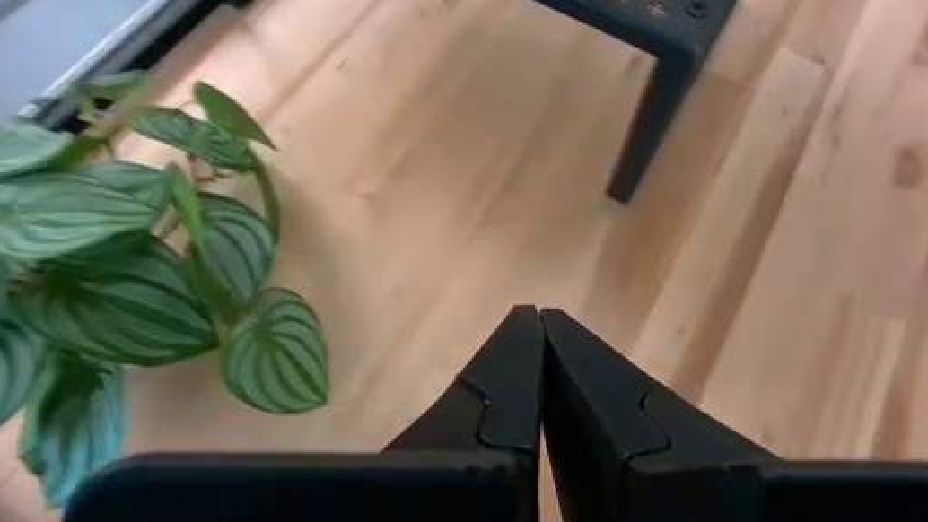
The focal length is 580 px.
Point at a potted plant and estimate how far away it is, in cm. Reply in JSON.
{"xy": [56, 298], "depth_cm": 20.6}
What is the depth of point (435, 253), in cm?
34.4
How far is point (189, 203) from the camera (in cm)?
23.9
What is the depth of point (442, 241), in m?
0.347
